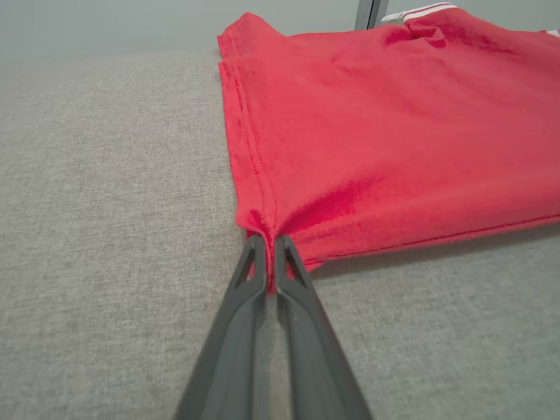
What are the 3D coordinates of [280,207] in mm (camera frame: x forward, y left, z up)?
(131, 0, 1)

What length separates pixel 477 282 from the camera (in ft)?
0.394

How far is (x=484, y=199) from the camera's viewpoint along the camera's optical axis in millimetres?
134

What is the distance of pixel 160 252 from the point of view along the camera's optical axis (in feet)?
0.414

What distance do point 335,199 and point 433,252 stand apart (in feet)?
0.165

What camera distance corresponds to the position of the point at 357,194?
0.142 metres

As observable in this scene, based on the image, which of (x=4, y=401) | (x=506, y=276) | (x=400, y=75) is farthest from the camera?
(x=400, y=75)

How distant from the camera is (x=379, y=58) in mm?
248

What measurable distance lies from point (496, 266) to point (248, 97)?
17.9cm

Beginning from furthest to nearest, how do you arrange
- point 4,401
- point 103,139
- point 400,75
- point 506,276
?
point 400,75, point 103,139, point 506,276, point 4,401

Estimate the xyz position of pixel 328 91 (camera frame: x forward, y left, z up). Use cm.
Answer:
(21.1, -3.5, 8.6)

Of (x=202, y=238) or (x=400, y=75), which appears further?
(x=400, y=75)

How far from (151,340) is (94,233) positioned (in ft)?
0.204

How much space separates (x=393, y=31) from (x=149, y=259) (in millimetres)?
304

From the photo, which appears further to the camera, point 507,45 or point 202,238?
point 507,45

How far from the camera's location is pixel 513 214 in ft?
0.439

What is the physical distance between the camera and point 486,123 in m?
0.187

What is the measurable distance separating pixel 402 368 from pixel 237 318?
0.231ft

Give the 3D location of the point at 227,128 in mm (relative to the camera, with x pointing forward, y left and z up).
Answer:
(184, 33, 52)

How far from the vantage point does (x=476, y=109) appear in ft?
0.654

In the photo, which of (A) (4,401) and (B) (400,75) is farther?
(B) (400,75)

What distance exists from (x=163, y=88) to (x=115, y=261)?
164mm

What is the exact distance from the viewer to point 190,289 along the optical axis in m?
0.116
